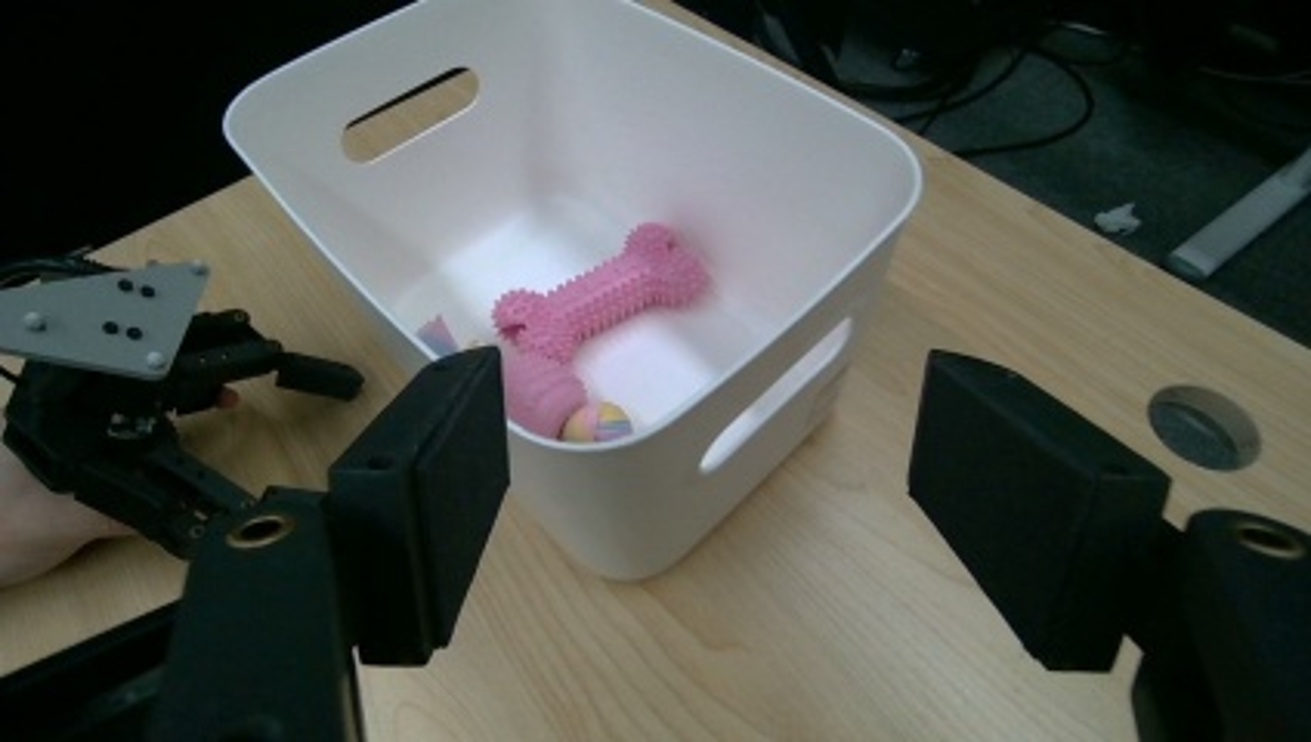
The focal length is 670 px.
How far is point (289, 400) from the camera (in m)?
0.38
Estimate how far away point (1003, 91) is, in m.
1.56
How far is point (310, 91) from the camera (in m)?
0.31
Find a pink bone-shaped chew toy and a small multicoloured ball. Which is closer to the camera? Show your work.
Pink bone-shaped chew toy: pixel (653, 276), depth ≈ 37.1 cm
Small multicoloured ball: pixel (598, 425), depth ≈ 31.7 cm
Compare the depths: 31.7 < 37.1
Closer to the camera: small multicoloured ball
